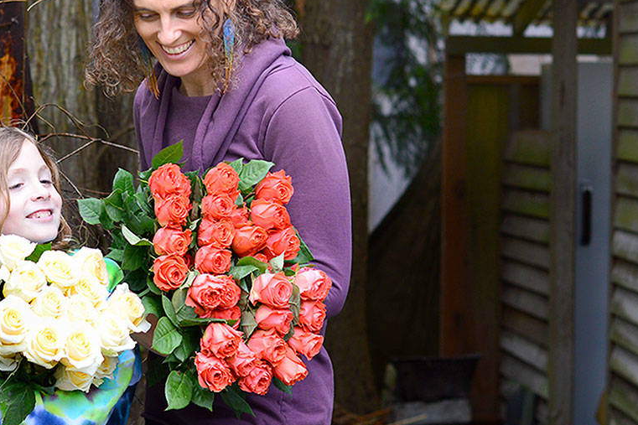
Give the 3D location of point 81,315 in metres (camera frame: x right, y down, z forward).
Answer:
(-0.41, 0.18, 1.82)

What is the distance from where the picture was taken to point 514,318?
7.50 meters

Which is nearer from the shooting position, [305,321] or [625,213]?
[305,321]

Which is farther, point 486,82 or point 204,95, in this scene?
point 486,82

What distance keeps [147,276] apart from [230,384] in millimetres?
263

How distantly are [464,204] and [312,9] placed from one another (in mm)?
1943

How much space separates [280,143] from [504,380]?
5819mm

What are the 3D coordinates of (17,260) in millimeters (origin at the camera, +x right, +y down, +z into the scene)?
(-538, 85, 1875)

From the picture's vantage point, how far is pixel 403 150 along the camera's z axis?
8990mm

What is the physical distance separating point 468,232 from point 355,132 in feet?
5.04

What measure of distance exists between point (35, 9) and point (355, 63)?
2944 millimetres

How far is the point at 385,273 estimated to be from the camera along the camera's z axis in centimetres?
844

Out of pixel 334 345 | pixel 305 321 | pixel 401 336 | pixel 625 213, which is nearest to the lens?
pixel 305 321

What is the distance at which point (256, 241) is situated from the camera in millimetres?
1879

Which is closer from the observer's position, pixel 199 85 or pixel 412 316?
pixel 199 85

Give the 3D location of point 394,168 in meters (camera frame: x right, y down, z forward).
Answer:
(0.66, -0.39, 9.48)

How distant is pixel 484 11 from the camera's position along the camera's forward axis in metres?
7.49

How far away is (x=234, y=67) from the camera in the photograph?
2214 millimetres

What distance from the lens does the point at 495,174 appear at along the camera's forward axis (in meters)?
7.66

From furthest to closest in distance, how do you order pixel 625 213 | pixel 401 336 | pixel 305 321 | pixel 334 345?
pixel 401 336 → pixel 334 345 → pixel 625 213 → pixel 305 321

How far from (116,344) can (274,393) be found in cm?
45

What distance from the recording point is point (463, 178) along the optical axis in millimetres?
7589

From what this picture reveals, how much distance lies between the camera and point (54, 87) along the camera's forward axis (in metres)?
3.85
